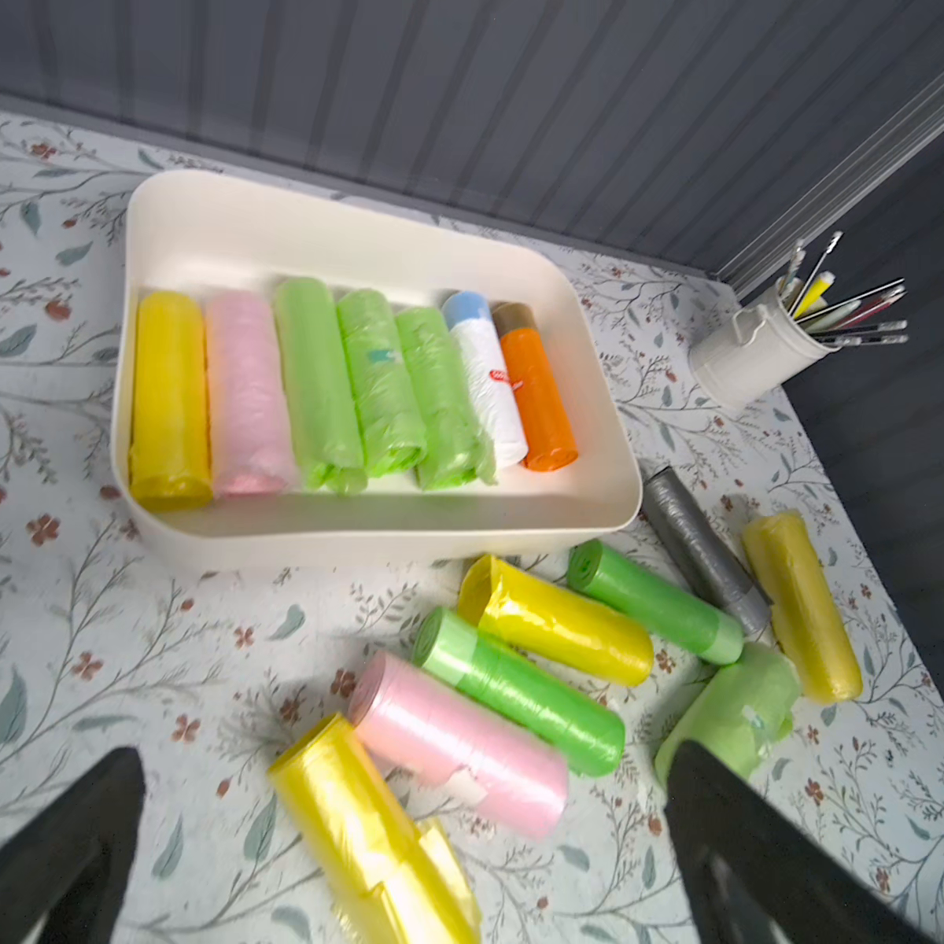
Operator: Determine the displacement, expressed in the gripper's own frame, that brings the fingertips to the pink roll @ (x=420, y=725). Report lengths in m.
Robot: Right by 0.011m / down by 0.162m / forward by 0.140m
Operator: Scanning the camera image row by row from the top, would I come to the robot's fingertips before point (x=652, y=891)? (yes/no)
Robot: Yes
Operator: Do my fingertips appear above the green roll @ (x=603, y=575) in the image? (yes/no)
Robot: No
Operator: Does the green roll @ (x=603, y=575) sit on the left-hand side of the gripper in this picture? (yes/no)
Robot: No
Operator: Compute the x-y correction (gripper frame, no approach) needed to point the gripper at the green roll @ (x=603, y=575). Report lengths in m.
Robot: Right by 0.156m / down by 0.162m
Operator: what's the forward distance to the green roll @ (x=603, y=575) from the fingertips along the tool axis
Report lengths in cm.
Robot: About 26.6cm
